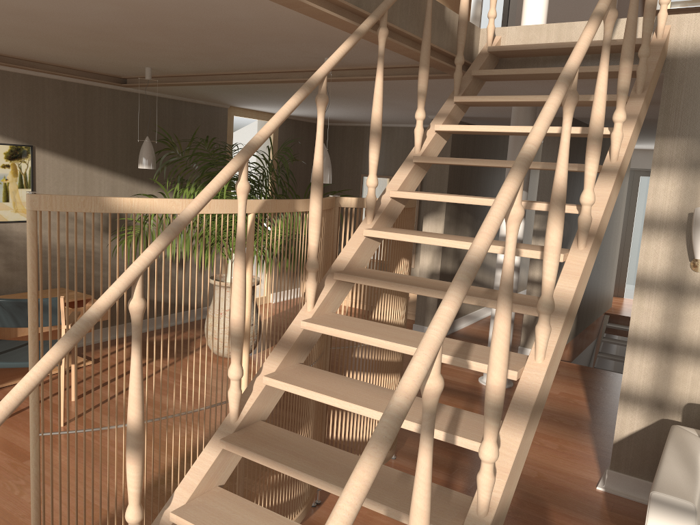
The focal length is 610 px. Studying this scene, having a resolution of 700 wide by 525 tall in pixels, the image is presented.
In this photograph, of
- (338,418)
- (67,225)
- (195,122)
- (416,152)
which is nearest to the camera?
(67,225)

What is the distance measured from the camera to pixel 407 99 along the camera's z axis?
515cm

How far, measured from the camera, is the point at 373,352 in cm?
328

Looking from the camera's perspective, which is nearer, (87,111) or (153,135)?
(87,111)

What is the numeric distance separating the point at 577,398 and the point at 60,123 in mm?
4987

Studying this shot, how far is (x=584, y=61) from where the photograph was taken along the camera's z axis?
3.47 meters

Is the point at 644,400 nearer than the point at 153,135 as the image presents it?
Yes

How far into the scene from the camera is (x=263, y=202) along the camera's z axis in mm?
2322

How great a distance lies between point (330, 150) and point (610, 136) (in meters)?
6.17

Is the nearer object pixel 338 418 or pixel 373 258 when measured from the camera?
pixel 373 258

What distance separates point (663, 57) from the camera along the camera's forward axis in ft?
10.3

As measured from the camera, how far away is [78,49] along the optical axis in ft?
13.8

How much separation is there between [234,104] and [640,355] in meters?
4.90

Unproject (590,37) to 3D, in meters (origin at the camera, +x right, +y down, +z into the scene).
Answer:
(0.75, -0.70, 1.88)

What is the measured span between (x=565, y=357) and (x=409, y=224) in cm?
424

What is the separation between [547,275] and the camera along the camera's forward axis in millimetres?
1907

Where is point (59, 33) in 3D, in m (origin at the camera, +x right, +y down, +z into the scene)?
(-1.76, -1.39, 3.68)

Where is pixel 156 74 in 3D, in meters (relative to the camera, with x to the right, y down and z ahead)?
(-1.65, -1.61, 5.18)

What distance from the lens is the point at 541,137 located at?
1.59 meters

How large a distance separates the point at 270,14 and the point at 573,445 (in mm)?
3373

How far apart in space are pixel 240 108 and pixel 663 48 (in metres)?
4.87

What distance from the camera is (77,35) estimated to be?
145 inches

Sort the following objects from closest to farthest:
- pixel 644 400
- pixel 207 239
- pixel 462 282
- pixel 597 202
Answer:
pixel 462 282 < pixel 597 202 < pixel 644 400 < pixel 207 239
